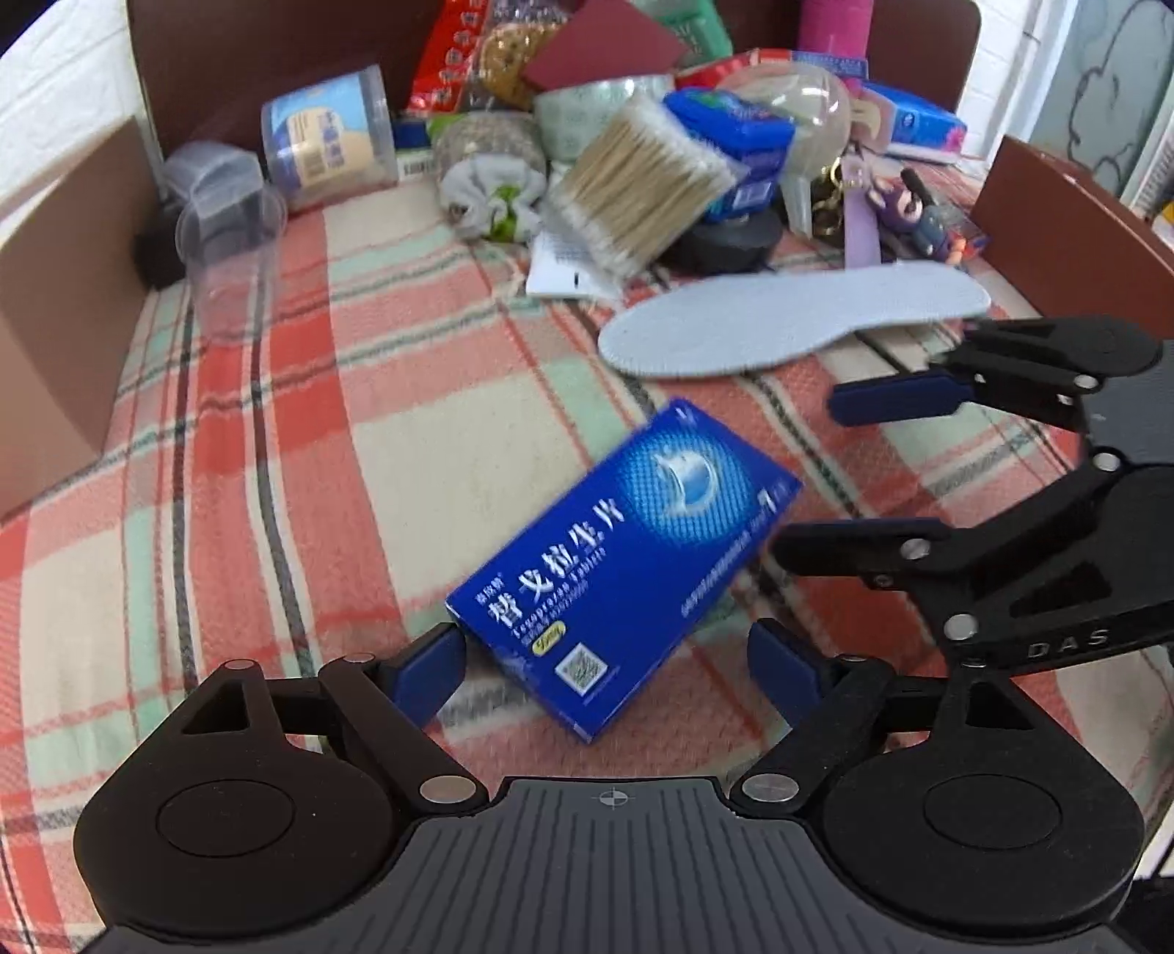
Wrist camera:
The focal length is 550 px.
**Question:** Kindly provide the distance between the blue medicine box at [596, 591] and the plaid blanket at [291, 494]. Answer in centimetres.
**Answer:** 12.3 cm.

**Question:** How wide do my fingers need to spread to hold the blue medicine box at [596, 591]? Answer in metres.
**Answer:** 0.054 m.

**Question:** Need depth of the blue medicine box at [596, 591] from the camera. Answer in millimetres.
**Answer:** 151 mm.

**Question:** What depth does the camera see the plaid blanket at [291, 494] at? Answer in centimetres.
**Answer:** 18.2 cm.

